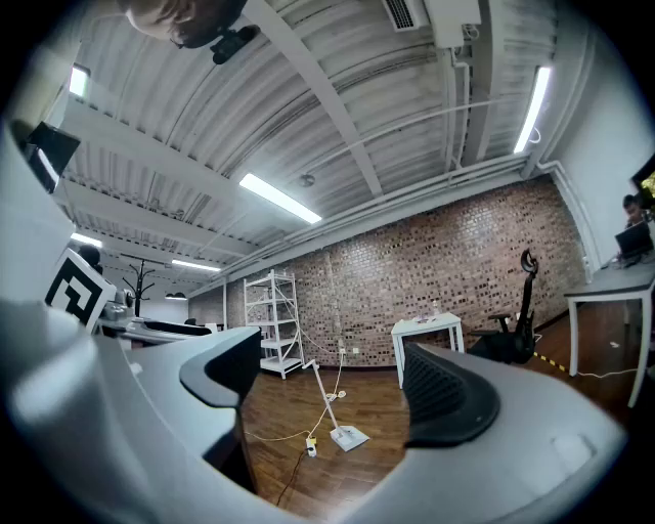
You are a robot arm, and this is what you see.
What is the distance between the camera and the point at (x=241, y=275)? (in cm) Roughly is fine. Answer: 436 centimeters
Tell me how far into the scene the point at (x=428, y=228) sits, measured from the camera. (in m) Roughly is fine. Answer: 2.18 meters
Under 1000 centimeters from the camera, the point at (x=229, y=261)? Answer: Yes
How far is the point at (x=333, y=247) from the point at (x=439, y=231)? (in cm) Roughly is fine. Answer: 186 centimeters
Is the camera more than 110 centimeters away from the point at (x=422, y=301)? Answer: Yes
